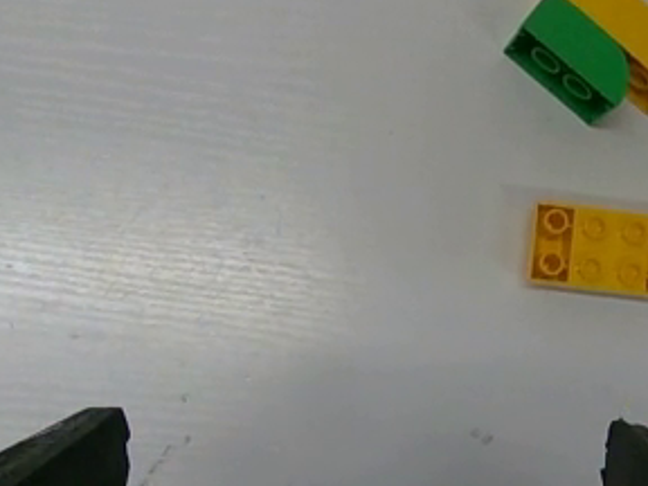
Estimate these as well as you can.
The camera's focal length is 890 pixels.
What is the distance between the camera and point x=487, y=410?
From the lens, point x=487, y=410 is about 345 mm away.
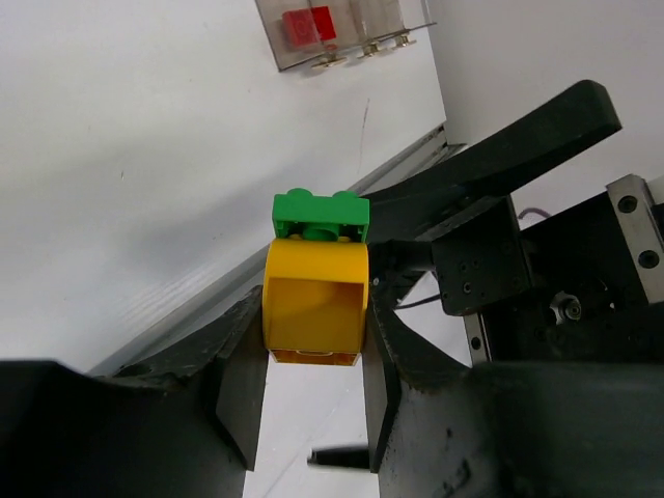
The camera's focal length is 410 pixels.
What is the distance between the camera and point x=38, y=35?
From the lens, point x=38, y=35 is about 251 mm away.
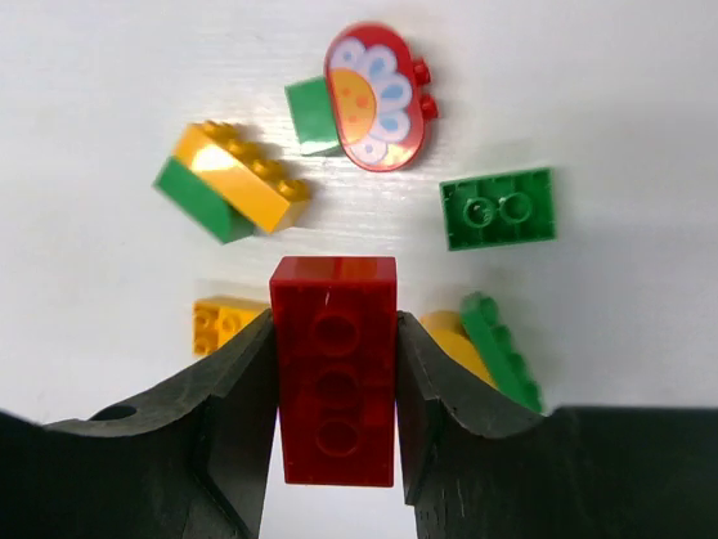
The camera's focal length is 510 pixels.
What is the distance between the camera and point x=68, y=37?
From the lens, point x=68, y=37 is about 277 mm away.
